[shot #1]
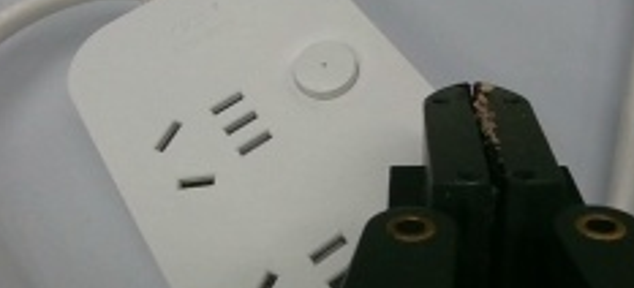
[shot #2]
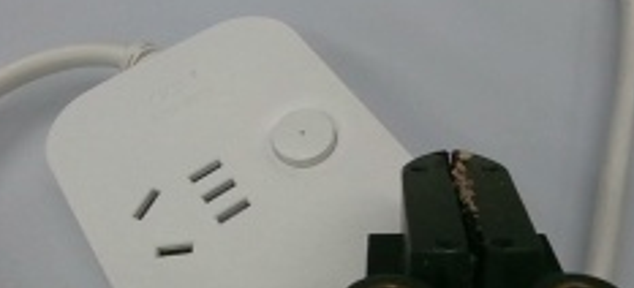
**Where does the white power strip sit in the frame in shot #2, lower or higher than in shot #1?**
lower

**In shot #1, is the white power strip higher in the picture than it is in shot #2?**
yes

